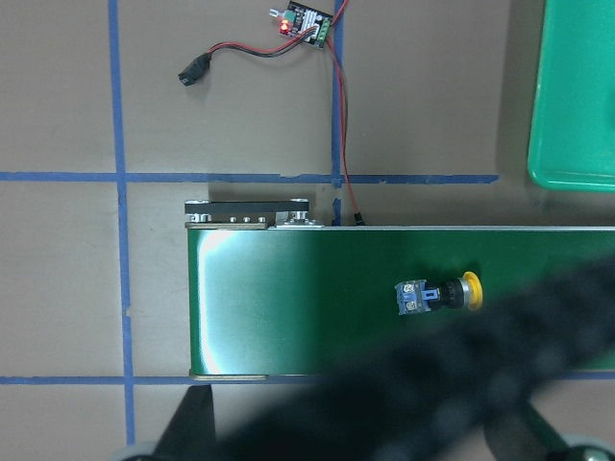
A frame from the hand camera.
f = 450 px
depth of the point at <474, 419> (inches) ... 9.3
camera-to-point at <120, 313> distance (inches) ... 20.3
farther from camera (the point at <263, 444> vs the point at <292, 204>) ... point at <292, 204>
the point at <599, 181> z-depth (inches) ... 19.3
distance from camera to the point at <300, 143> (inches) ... 19.5
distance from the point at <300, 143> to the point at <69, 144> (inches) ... 10.0
